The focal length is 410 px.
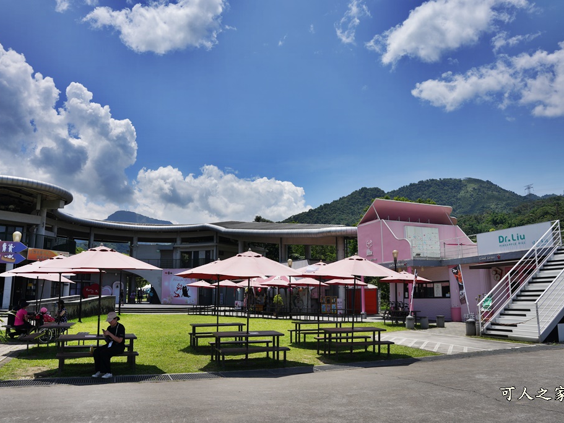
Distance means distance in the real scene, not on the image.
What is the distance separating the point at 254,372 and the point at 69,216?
1322 inches

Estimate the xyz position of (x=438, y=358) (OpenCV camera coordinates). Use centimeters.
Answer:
(383, 360, 1002)

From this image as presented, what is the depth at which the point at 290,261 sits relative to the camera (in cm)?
2788

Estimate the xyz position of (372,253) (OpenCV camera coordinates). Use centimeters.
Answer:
(606, 283, 2741)

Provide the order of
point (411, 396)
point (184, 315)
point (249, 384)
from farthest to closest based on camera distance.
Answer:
point (184, 315) → point (249, 384) → point (411, 396)

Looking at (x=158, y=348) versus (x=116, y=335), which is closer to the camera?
(x=116, y=335)

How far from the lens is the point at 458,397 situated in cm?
590

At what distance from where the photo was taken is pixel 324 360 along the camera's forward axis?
980cm

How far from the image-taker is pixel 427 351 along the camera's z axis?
11088 mm

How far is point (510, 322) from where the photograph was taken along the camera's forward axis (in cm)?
1404

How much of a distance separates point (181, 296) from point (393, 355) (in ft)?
98.7

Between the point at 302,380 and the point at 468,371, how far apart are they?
3290 millimetres

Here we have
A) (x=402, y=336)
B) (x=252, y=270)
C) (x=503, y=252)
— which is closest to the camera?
(x=252, y=270)

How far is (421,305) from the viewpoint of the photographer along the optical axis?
2466 cm

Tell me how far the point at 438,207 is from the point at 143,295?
44549mm

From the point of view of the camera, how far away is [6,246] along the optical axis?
924cm

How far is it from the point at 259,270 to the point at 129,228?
35767 millimetres

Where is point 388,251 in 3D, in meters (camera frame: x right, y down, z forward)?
(6.74, 2.56, 25.89)

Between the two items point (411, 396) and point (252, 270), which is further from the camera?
point (252, 270)

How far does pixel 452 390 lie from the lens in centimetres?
635

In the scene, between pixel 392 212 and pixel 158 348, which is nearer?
pixel 158 348

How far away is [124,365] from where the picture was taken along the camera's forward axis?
884 cm

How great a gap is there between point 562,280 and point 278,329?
1040 cm
